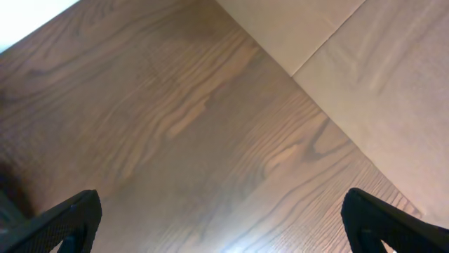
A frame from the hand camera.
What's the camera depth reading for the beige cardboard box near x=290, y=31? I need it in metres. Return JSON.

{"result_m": 0.390}

